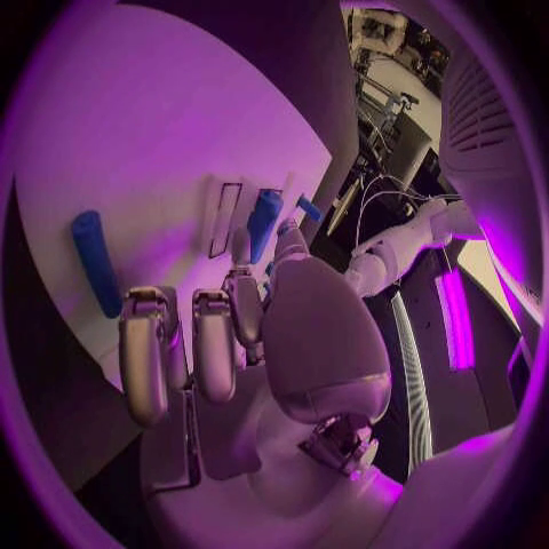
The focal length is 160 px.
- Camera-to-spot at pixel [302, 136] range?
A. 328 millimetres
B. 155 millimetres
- B. 155 millimetres
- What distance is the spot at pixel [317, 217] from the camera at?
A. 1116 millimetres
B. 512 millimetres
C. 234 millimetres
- C. 234 millimetres
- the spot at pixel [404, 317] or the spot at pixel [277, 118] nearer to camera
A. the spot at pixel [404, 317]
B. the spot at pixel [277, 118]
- B. the spot at pixel [277, 118]
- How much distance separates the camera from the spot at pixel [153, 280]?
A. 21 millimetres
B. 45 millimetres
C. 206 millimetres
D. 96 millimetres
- D. 96 millimetres
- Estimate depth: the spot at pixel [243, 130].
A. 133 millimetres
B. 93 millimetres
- B. 93 millimetres
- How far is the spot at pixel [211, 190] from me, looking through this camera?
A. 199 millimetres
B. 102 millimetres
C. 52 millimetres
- B. 102 millimetres
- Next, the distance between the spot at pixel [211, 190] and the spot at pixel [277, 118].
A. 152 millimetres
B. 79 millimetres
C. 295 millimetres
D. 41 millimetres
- B. 79 millimetres
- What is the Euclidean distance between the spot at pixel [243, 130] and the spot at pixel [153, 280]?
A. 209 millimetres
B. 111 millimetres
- B. 111 millimetres
